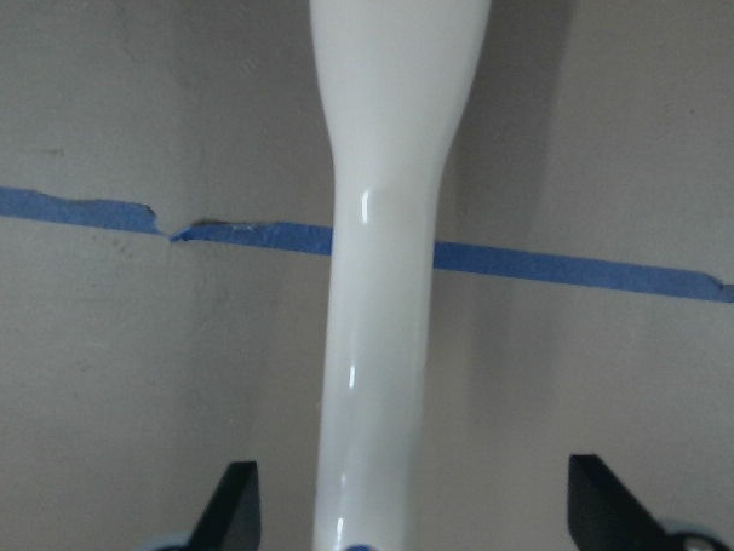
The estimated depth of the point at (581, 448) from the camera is 0.219 meters.
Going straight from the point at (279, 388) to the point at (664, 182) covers 0.150 meters.
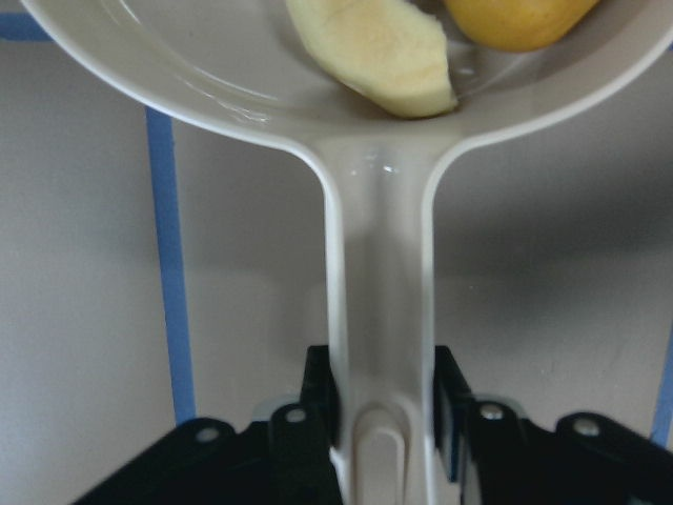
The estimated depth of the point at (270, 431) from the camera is 0.101 meters.
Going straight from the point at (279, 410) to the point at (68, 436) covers 0.172 meters.
